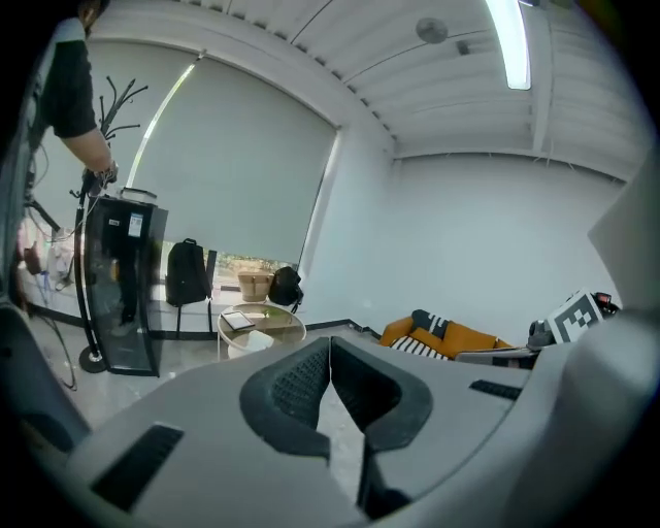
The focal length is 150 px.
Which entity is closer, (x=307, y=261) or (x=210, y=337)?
(x=210, y=337)

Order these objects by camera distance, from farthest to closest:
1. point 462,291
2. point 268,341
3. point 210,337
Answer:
point 462,291, point 210,337, point 268,341

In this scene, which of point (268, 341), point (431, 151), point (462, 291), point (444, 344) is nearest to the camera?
point (268, 341)

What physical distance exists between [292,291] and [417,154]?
8.414 feet

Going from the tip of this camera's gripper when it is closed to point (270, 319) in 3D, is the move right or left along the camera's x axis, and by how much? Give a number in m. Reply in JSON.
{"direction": "left", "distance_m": 0.488}

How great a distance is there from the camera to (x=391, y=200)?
2315 mm

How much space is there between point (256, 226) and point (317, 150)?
1184 mm

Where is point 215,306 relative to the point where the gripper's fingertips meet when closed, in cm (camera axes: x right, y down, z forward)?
(-101.8, 37.5, 105.2)

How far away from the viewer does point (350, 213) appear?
1948mm

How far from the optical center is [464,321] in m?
1.402

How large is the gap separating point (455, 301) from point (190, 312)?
2.696 m

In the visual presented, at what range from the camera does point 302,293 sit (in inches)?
68.45

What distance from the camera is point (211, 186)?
113.6 cm

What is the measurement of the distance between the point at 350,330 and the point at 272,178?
2224 mm

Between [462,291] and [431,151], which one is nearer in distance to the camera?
[462,291]

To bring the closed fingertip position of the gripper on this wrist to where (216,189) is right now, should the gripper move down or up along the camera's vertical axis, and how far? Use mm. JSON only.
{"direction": "up", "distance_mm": 676}

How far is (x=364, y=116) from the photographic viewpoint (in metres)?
1.651

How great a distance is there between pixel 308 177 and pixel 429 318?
219.6 centimetres

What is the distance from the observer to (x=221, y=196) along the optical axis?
1.213 m

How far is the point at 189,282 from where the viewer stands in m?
1.005

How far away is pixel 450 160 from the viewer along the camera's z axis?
66.78 inches

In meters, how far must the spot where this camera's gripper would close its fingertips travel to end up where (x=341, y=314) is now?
2.305

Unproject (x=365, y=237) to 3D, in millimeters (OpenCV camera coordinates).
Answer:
(505, -295, 2220)

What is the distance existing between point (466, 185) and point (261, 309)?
2735mm

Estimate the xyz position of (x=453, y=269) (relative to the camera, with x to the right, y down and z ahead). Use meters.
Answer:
(1.466, 0.140, 1.597)

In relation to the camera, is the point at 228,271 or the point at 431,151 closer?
the point at 228,271

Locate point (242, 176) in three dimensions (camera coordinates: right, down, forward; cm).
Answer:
(-83.7, -77.7, 129.0)
